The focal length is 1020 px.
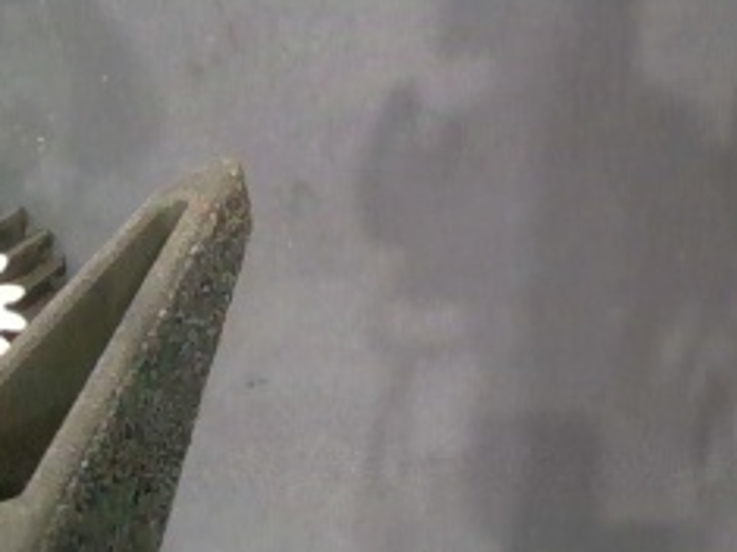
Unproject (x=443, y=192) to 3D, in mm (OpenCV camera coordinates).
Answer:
(25, -26, 320)

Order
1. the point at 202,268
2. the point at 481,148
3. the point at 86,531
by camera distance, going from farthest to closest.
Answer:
the point at 481,148, the point at 202,268, the point at 86,531

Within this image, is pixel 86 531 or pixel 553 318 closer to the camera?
pixel 86 531

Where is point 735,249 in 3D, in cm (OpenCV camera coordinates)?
(11.7, -0.8, 31.2)

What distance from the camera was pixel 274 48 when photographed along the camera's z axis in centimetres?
31.3

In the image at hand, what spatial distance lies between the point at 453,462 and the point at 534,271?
0.241 feet

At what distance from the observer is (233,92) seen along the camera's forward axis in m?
0.32

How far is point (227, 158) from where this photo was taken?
32.6 cm

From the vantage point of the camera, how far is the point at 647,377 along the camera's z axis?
0.33 metres

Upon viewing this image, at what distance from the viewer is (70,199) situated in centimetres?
33.7

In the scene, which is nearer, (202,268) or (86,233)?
(202,268)

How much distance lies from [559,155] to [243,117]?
0.10 meters

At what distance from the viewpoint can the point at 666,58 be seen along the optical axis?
0.30 metres

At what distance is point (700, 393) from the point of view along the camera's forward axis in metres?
0.33

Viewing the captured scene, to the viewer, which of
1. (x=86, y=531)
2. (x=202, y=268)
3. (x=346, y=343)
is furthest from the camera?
(x=346, y=343)

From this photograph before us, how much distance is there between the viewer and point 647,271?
0.32 meters

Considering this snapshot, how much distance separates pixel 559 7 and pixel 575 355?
0.11 meters

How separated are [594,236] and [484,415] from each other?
7.2 cm

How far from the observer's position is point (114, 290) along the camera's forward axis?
0.349ft

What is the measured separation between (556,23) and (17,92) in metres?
0.17

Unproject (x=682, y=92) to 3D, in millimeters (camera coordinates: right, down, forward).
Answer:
(96, -56, 299)

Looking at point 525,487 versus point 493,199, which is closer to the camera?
point 493,199

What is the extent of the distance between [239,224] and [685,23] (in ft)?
0.69
